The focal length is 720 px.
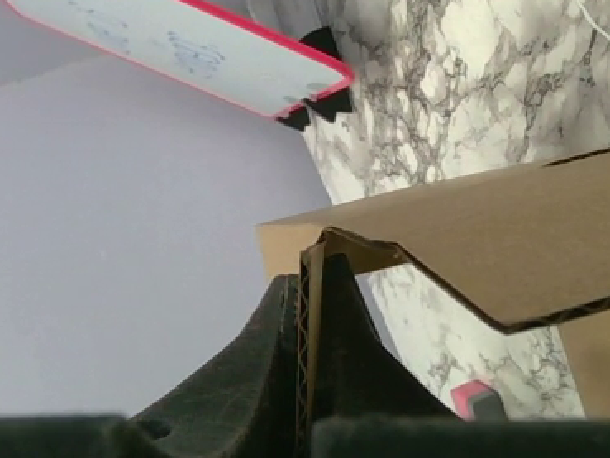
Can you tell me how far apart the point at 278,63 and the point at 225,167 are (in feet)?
1.225

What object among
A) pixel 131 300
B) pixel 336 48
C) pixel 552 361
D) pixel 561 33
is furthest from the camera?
pixel 131 300

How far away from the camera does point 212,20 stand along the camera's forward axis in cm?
44.3

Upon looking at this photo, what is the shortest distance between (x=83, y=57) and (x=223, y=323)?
36.4cm

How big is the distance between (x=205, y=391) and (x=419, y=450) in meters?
0.059

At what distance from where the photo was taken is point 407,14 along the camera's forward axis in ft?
1.334

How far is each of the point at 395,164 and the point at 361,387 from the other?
445 millimetres

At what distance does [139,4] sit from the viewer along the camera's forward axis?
0.478m

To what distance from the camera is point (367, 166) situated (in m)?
0.599

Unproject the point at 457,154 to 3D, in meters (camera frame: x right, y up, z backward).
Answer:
(0.088, 0.043, -0.408)

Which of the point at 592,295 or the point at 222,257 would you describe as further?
the point at 222,257

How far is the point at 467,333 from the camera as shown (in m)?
0.506

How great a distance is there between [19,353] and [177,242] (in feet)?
0.659

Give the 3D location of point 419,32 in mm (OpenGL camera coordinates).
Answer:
(65, 111, -399)

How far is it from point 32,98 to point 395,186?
519 millimetres

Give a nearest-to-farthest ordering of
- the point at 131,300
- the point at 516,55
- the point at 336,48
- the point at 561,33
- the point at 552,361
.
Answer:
the point at 561,33
the point at 516,55
the point at 552,361
the point at 336,48
the point at 131,300

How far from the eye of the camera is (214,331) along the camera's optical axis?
797 millimetres

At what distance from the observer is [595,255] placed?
88 millimetres

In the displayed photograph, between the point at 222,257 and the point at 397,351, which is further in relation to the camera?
the point at 222,257

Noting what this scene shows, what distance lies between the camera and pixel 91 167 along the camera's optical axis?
0.841m

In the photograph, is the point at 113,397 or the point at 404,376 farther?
the point at 113,397

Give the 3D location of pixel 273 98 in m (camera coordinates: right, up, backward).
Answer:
(-0.028, 0.120, -0.656)

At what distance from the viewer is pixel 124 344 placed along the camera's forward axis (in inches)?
30.97
